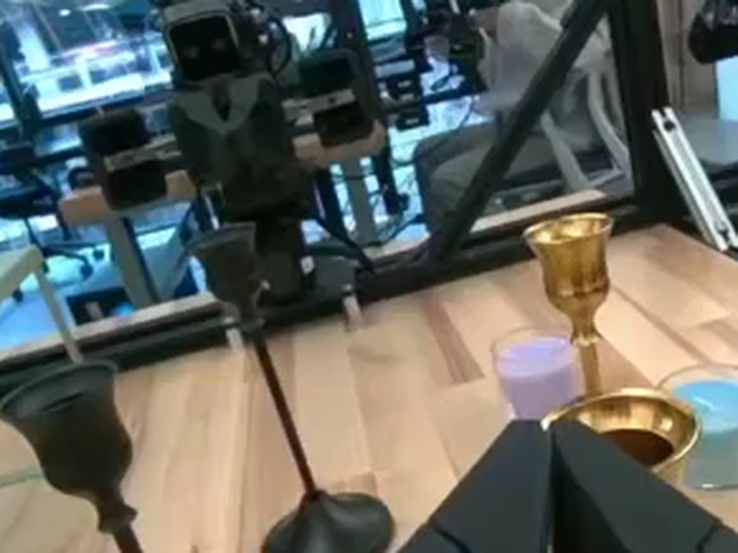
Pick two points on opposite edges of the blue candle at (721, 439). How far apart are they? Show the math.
True size ≈ 5.2 cm
Opposite edges: (714, 381), (728, 487)
Size in pixels = √((728 - 714)² + (487 - 381)²) = 107 px
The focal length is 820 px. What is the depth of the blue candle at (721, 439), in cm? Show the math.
Depth = focal length · true size / size in pixels = 820 · 5.2 / 107 = 39.9 cm
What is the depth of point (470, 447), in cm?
48.9
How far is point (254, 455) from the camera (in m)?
0.54
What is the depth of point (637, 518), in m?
0.08
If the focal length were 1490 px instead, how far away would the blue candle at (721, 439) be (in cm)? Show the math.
Depth = focal length · true size / size in pixels = 1490 · 5.2 / 107 = 72.4 cm
